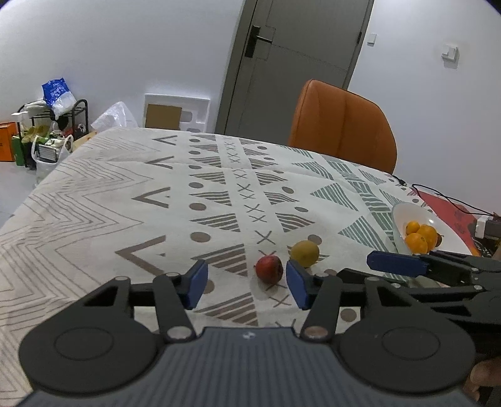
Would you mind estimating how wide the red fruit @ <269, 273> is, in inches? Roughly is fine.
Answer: The span of the red fruit @ <269, 273> from edge to edge is 1 inch.
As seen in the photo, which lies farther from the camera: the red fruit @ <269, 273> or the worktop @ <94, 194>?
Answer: In this photo, of the red fruit @ <269, 273> and the worktop @ <94, 194>, the more distant one is the worktop.
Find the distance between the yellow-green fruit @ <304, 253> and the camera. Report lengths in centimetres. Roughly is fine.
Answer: The z-distance from the camera to the yellow-green fruit @ <304, 253> is 21 centimetres.
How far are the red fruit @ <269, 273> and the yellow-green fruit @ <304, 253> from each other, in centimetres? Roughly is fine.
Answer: The red fruit @ <269, 273> and the yellow-green fruit @ <304, 253> are 4 centimetres apart.
